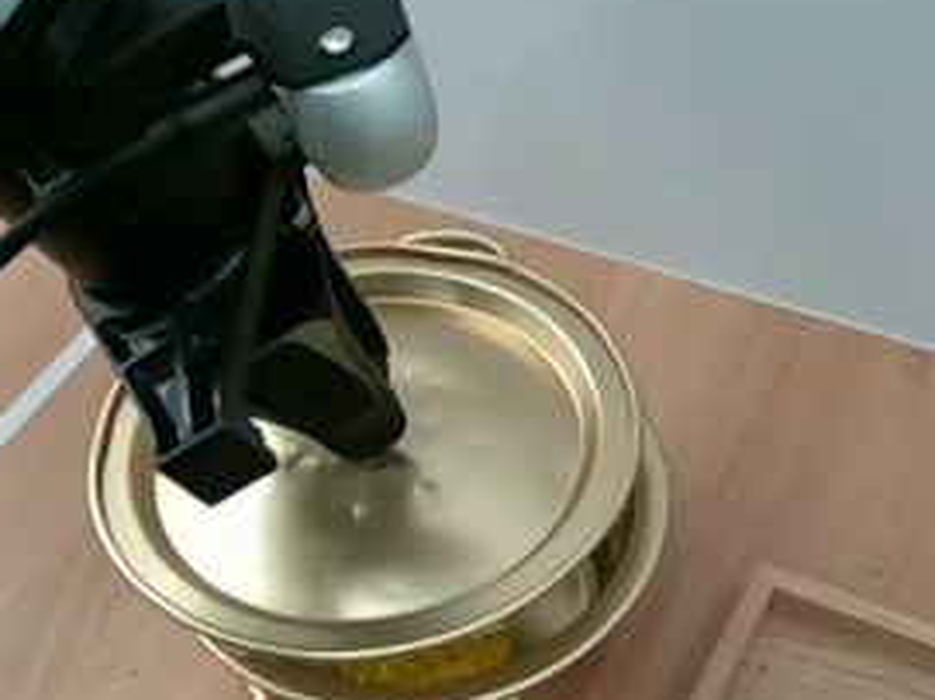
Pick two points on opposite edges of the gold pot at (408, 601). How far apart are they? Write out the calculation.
Real size ≈ 15.5 cm
Edges: (198, 636), (627, 373)
Size in the image = √((627 − 198)² + (636 − 373)²) = 503 px
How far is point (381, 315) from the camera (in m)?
0.45
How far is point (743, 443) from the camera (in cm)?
52.6
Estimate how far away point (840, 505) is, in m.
0.50
